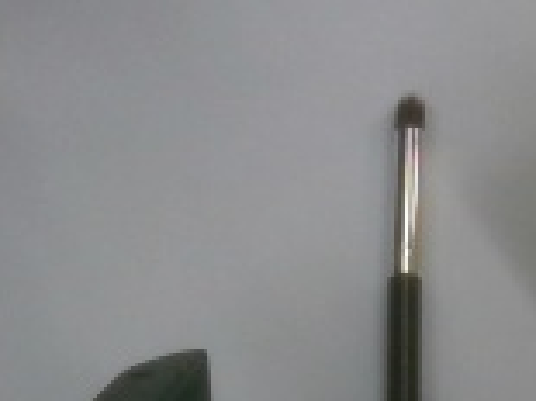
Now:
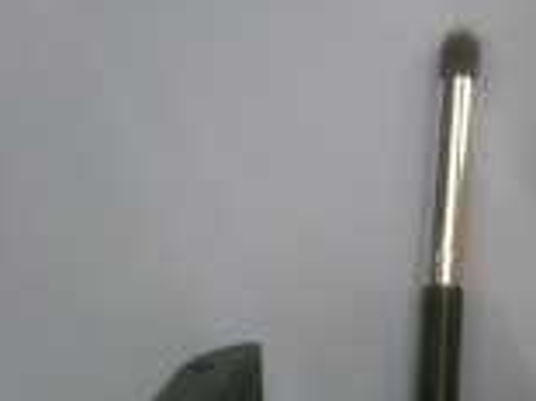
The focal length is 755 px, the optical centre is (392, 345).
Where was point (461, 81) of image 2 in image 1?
[412, 131]
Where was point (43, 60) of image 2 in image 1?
[74, 118]
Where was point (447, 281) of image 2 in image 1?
[408, 274]
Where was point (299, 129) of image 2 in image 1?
[283, 169]
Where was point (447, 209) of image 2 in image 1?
[404, 226]
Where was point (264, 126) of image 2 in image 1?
[255, 166]
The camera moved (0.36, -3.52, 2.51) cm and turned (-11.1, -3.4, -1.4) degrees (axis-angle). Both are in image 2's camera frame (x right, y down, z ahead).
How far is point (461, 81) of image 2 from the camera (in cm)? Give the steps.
Same point in image 1: (412, 131)
Lens distortion: small
Corrected for the turn = (412, 131) rotated by (11.1, 3.4, 1.4) degrees = (468, -38)
Parallax in y = -38 − 81 = -119 px
Pixels from centre = -38 − 345 = -383 px
Depth = (focal length × move down − pixels from centre × move ahead) ÷ parallax = (755 × (-3.52) − (-383) × 2.51) ÷ (-119) = (-2657.6 − (-961.33)) ÷ (-119) = -1696.27 ÷ (-119) = 14.3 cm
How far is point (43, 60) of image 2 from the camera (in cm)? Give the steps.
Same point in image 1: (74, 118)
Lens distortion: small
Corrected for the turn = (74, 118) rotated by (11.1, 3.4, 1.4) degrees = (110, -54)
Parallax in y = -54 − 60 = -114 px
Pixels from centre = -54 − 345 = -399 px
Depth = (focal length × move down − pixels from centre × move ahead) ÷ parallax = (755 × (-3.52) − (-399) × 2.51) ÷ (-114) = (-2657.6 − (-1001.49)) ÷ (-114) = -1656.11 ÷ (-114) = 14.5 cm
